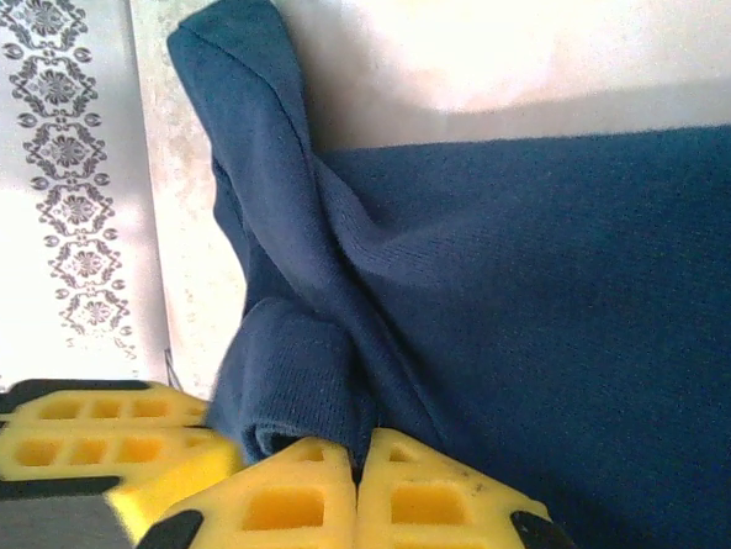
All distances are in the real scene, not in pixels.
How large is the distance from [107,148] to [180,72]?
39.1cm

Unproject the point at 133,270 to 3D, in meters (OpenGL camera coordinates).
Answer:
(-0.264, 0.004, -0.545)

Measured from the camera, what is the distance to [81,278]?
518mm

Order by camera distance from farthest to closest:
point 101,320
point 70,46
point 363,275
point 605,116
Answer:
1. point 101,320
2. point 70,46
3. point 363,275
4. point 605,116

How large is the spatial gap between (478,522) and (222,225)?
21.4 centimetres

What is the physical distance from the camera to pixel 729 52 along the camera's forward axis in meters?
0.07

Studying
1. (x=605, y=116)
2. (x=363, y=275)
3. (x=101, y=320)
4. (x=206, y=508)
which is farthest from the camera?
(x=101, y=320)

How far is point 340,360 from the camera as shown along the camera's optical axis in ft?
0.32

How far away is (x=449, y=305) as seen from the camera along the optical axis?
90 mm

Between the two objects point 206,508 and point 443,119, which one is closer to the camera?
point 206,508

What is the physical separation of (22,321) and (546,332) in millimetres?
575

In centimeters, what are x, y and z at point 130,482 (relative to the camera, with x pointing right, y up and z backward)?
(-5.6, -4.9, -11.3)

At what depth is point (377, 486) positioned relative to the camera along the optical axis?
0.07 meters

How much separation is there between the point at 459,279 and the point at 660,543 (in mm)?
49

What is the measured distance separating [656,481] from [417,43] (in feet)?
0.35

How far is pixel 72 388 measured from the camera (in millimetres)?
146

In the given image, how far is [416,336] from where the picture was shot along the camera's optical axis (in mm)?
99

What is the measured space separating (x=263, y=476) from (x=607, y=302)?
57 mm

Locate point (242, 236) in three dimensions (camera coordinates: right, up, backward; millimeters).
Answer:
(-60, 18, -234)

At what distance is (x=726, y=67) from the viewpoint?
0.07m

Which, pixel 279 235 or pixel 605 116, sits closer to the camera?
pixel 605 116

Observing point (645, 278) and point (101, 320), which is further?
point (101, 320)

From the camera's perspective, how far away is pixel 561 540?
57mm
